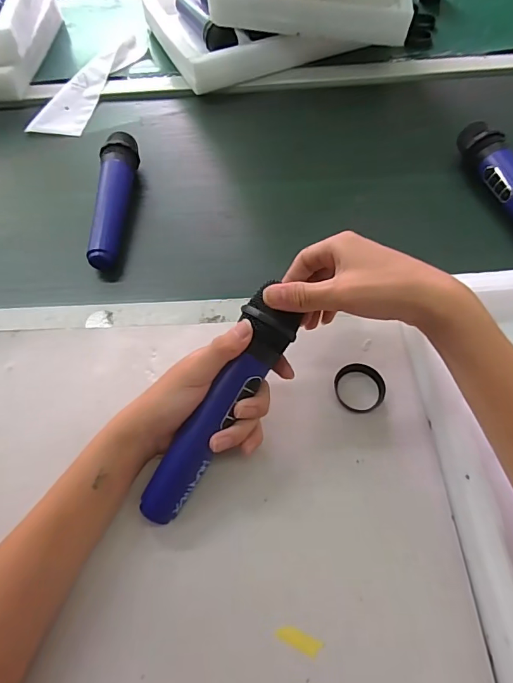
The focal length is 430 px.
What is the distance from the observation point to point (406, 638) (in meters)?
0.30

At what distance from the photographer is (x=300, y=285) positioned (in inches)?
12.36

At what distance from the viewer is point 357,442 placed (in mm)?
371

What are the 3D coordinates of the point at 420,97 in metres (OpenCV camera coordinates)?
(0.235, -0.350, 0.598)

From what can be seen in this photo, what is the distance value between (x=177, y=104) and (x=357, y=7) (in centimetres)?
29.1

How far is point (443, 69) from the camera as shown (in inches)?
25.11

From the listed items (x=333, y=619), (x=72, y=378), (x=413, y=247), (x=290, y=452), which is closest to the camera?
(x=333, y=619)

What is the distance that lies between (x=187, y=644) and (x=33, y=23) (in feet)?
2.96

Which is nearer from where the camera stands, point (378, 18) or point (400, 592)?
point (400, 592)

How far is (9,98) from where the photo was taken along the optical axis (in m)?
0.64

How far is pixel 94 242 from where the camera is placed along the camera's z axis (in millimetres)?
472

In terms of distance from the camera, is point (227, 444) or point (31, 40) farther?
point (31, 40)

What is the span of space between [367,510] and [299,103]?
58.7 cm

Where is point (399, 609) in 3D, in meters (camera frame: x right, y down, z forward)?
(0.101, 0.188, 0.314)

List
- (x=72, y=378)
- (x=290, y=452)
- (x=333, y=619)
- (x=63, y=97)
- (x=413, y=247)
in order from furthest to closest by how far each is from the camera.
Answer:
(x=63, y=97)
(x=413, y=247)
(x=72, y=378)
(x=290, y=452)
(x=333, y=619)

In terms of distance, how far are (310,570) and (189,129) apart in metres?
0.59

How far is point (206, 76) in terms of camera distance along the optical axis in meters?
0.61

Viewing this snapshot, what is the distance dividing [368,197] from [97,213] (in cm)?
36.4

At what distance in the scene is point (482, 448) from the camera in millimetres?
323

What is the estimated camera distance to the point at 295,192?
0.62 metres

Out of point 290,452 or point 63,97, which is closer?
point 290,452

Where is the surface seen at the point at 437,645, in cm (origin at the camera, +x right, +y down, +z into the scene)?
(12.2, 20.5, 30.2)

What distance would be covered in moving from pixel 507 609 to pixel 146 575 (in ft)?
0.80
